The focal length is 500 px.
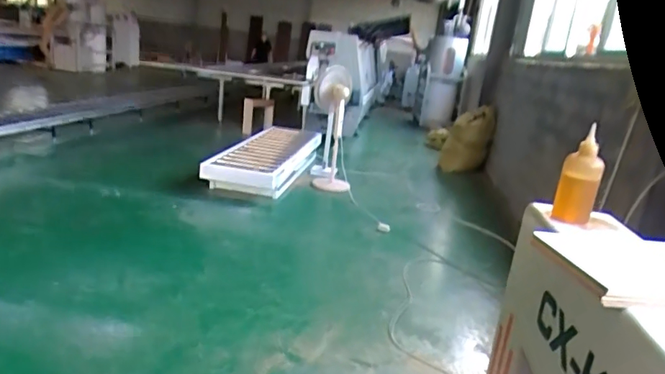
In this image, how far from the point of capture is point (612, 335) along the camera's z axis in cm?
53.0

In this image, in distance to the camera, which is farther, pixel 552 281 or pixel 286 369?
pixel 286 369

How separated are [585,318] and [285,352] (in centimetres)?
210.3

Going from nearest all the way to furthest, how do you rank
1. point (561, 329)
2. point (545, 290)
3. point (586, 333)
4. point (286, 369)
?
point (586, 333) → point (561, 329) → point (545, 290) → point (286, 369)

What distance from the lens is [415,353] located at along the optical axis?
103.58 inches

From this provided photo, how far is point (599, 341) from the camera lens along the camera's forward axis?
1.817ft

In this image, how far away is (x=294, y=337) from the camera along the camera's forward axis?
2.680 metres

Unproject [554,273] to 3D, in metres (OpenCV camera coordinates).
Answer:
(0.311, 0.122, 0.703)

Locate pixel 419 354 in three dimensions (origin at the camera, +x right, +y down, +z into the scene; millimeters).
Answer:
(466, 891, 2671)

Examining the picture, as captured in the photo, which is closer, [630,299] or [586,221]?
[630,299]

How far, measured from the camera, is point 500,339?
91.5 cm

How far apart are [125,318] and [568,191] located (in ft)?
7.550

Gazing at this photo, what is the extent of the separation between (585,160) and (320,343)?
2.169 meters

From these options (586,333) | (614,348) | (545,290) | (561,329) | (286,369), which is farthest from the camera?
(286,369)

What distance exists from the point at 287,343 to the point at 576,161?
81.13 inches

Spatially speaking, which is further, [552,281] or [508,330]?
[508,330]

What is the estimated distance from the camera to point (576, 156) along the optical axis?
802 millimetres

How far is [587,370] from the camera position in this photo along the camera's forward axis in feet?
1.876

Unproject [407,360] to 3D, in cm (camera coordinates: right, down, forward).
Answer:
(38.1, 88.0, 253.9)

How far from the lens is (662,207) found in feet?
6.924

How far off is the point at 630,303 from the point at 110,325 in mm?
2466

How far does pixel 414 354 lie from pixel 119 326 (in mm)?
1504

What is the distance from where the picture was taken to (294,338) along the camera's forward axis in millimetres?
2685
